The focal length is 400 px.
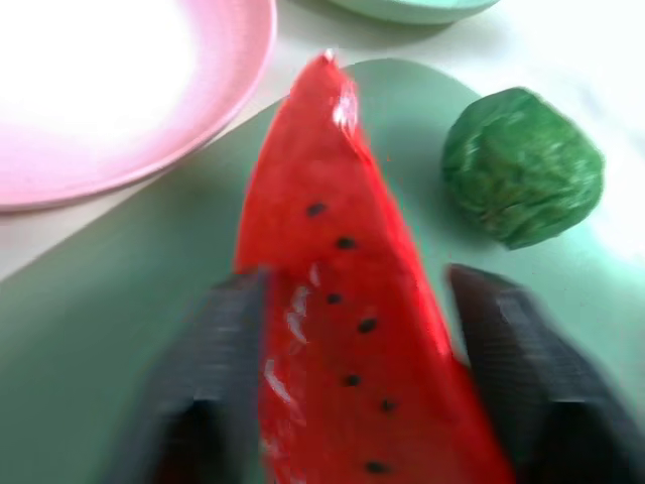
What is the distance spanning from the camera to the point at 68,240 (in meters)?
0.141

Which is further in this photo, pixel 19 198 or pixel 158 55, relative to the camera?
pixel 158 55

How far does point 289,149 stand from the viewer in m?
0.102

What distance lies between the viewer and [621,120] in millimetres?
250

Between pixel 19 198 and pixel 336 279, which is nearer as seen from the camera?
pixel 336 279

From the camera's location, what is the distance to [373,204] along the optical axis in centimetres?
9.0

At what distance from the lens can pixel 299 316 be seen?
3.95 inches

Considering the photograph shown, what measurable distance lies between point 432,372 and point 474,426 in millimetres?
11

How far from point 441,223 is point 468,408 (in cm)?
11.4

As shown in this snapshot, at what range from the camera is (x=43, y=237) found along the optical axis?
140 mm

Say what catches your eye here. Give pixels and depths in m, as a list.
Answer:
- slice [343, 262]: 0.094 m

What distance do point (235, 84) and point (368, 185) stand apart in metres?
0.115

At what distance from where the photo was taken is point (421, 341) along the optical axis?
0.077 m

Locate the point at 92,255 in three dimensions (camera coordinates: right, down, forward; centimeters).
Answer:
(-8.2, 0.4, 14.1)

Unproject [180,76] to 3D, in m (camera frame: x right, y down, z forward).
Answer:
(-0.064, -0.076, 0.179)

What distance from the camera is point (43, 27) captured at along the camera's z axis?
6.90 inches

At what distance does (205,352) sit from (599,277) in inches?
7.90

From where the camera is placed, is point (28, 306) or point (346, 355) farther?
point (28, 306)
